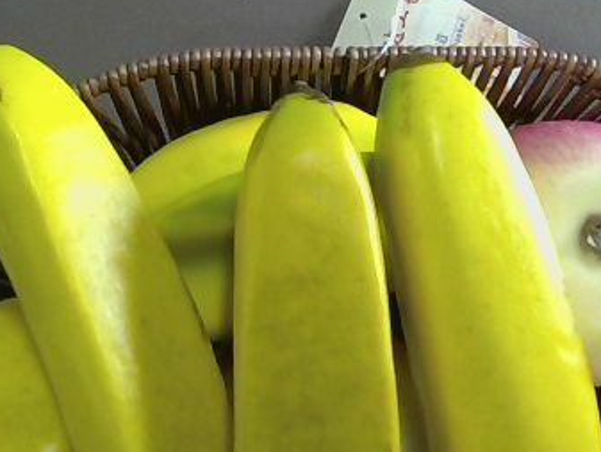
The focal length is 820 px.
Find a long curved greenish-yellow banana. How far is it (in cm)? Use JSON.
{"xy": [500, 370], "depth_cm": 19.2}
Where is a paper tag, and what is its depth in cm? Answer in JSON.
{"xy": [396, 8], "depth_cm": 30.5}
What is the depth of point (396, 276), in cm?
21.2
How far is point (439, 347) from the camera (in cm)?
19.9
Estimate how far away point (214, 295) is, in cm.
21.9
